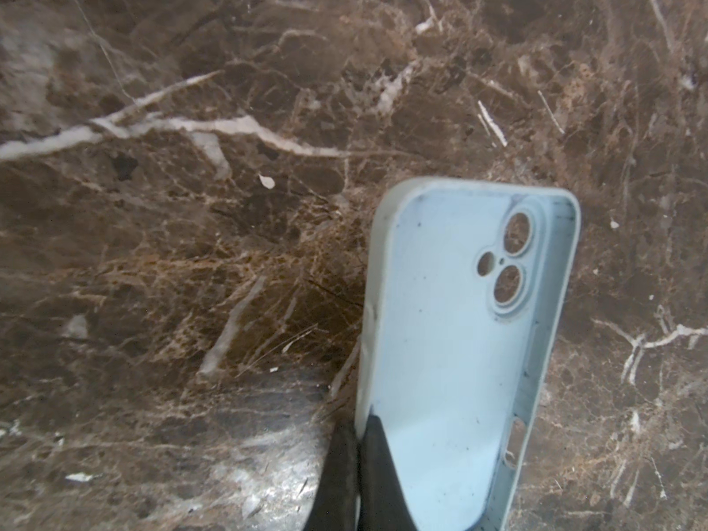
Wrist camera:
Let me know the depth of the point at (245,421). The range from the camera to the point at (245,421) is 4.8 inches.
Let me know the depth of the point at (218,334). The range from the camera to the point at (218,334) is 4.7 inches.
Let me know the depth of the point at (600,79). The range from the camera to the point at (600,79) is 7.1 inches.
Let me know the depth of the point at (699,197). The range from the camera to the point at (699,197) is 8.3 inches.
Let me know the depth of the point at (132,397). The range from the camera to the point at (132,397) is 4.4 inches.
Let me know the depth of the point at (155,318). The range from the camera to the point at (155,318) is 4.4 inches.
